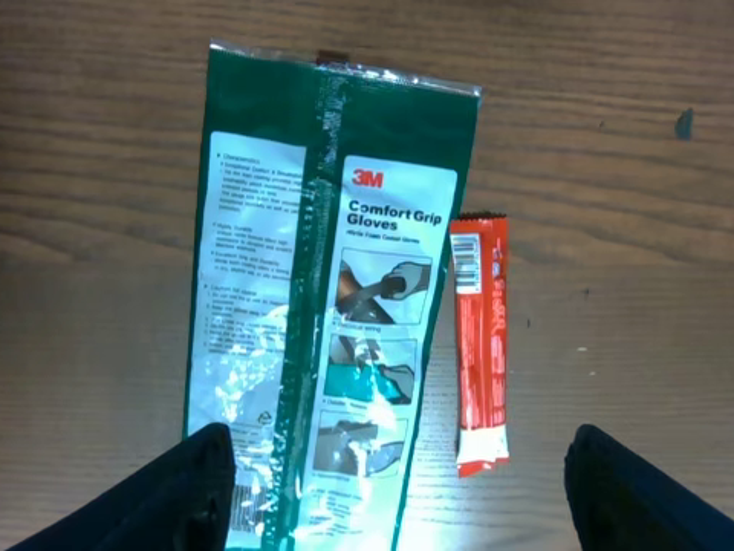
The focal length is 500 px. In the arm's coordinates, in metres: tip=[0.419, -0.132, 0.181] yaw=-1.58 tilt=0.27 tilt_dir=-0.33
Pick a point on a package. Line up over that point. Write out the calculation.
Package: pixel (317, 291)
Going straight down, the gripper lands at: (367, 274)
Gap right in the image ≈ -0.027 m
Gap up in the image ≈ -0.009 m
Image right, in the arm's axes = (cos(yaw), sin(yaw)) = (cos(-1.58), sin(-1.58)) = (-0.009, -1.000)
Image up, in the arm's axes = (-sin(yaw), cos(yaw)) = (1.000, -0.009)
Move = gap right × image right + gap up × image up = -0.027 × (-0.009, -1.000) + (-0.009) × (1.000, -0.009) = (-0.009, 0.027) m
Target = tip + move = (0.419, -0.132) + (-0.009, 0.027) = (0.410, -0.105) m
Length of the move = √((-0.009)² + 0.027²) = 0.028 m
Lined up already (within 0.02 m)? 0.028 ≥ 0.02, so no
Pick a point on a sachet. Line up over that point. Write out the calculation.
Sachet: pixel (480, 337)
Going straight down, the gripper lands at: (367, 274)
Gap right in the image ≈ 0.064 m
Gap up in the image ≈ -0.039 m
Image right, in the arm's axes = (cos(yaw), sin(yaw)) = (cos(-1.58), sin(-1.58)) = (-0.009, -1.000)
Image up, in the arm's axes = (-sin(yaw), cos(yaw)) = (1.000, -0.009)
Move = gap right × image right + gap up × image up = 0.064 × (-0.009, -1.000) + (-0.039) × (1.000, -0.009) = (-0.040, -0.064) m
Target = tip + move = (0.419, -0.132) + (-0.040, -0.064) = (0.379, -0.196) m
Length of the move = √((-0.040)² + (-0.064)²) = 0.075 m
Lined up already (within 0.02 m)? 0.075 ≥ 0.02, so no
